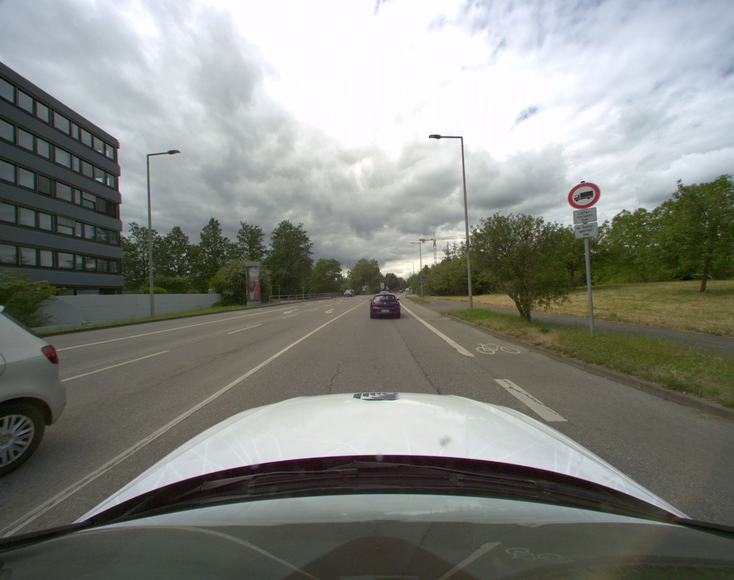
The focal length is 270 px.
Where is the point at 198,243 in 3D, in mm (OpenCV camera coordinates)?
(-35032, -8989, 55514)

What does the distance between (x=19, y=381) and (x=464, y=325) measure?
1158 cm

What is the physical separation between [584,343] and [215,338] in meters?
10.8

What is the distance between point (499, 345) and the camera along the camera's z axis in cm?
738

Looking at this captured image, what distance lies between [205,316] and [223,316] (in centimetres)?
157

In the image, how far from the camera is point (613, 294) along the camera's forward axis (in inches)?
623

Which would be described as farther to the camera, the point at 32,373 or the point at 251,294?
the point at 251,294

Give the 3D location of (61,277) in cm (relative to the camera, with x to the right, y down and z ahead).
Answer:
(-2942, -107, 2604)

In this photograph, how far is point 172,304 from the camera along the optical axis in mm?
24546

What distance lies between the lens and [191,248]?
58.7 m

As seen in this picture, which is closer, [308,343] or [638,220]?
[308,343]

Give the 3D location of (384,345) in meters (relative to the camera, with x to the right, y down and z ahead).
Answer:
(0.35, 1.59, 7.68)

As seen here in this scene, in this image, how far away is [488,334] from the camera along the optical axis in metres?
9.36

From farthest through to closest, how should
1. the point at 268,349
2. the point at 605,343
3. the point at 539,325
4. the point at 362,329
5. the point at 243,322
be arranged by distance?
the point at 243,322, the point at 362,329, the point at 539,325, the point at 268,349, the point at 605,343

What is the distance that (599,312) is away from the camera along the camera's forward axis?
12.0 m

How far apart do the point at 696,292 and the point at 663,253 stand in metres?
2.58

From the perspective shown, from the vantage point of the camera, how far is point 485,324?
10230mm

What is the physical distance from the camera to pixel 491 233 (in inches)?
351

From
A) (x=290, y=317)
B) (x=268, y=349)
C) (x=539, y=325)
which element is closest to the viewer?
(x=268, y=349)

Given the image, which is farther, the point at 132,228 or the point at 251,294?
the point at 132,228

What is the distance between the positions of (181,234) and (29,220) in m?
33.4

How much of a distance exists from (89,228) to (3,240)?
328 inches

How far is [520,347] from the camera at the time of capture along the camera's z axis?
7.19 meters
